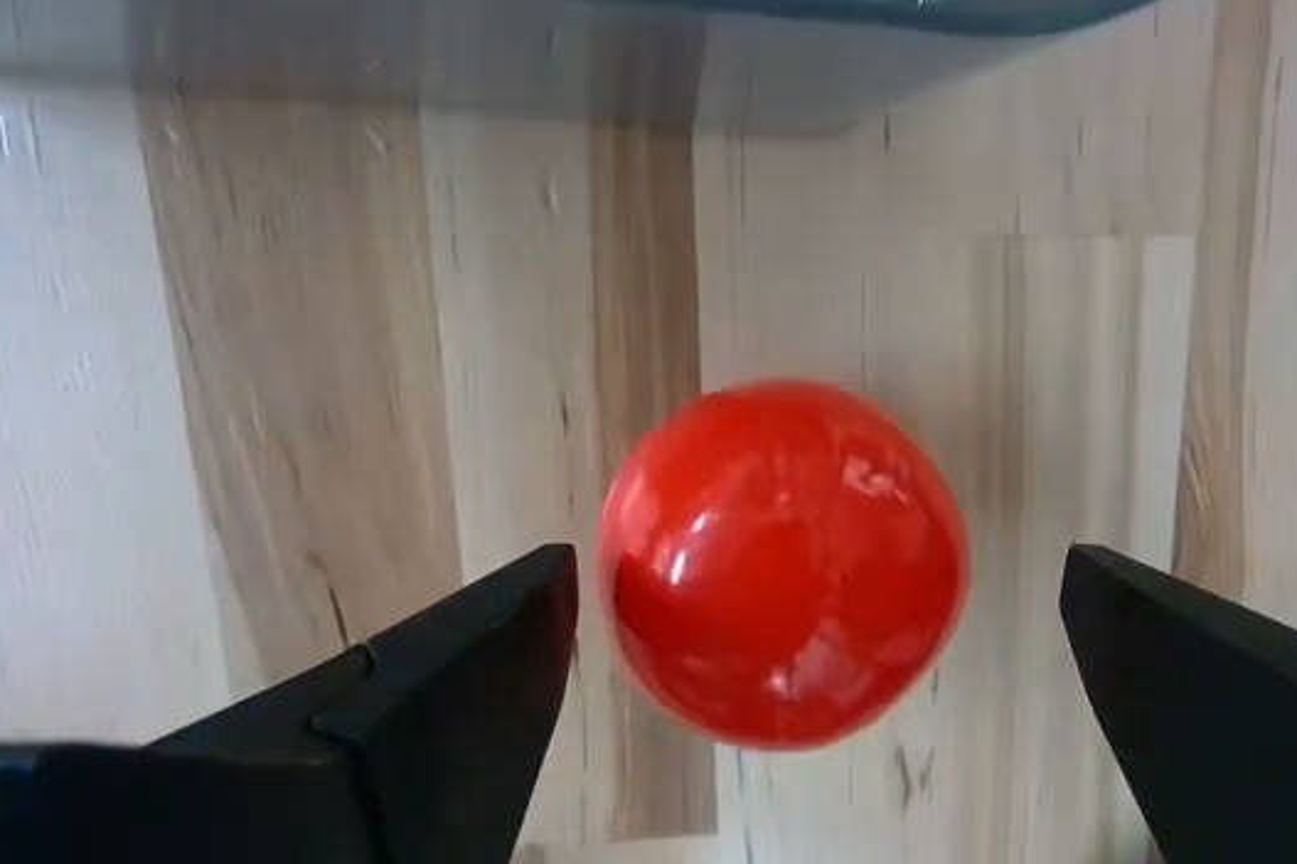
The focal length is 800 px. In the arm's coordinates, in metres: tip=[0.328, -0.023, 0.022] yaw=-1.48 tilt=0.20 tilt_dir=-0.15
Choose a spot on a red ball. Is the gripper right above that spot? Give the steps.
Red ball: at (786, 567)
Going straight down, the gripper lands at: (839, 587)
Error right in the picture ≈ -0.008 m
Error up in the picture ≈ 0.005 m
Picture right, in the arm's axes = (cos(yaw), sin(yaw)) = (cos(-1.48), sin(-1.48)) = (0.091, -0.996)
Picture up, in the arm's axes = (-sin(yaw), cos(yaw)) = (0.996, 0.091)
Move = error right * picture right + error up * picture up = -0.008 * (0.091, -0.996) + 0.005 * (0.996, 0.091) = (0.004, 0.008) m
Target = tip + move = (0.328, -0.023) + (0.004, 0.008) = (0.332, -0.015) m
Distance to move = sqrt(0.004^2 + 0.008^2) = 0.009 m
Lined up (within 0.02 m)? 0.009 < 0.02, so yes
